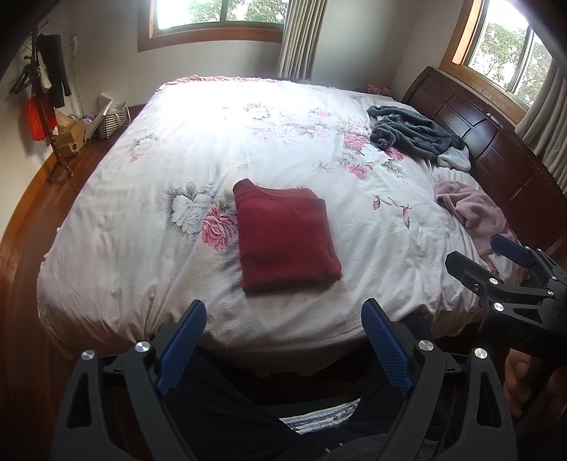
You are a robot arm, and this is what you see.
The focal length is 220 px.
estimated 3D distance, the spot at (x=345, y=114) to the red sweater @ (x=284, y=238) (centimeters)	101
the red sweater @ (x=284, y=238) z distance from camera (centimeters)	51
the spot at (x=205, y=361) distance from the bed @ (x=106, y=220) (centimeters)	48
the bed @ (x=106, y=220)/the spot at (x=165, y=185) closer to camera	bed @ (x=106, y=220)
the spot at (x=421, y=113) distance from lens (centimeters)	126
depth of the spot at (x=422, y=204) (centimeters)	73
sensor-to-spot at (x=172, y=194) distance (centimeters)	57
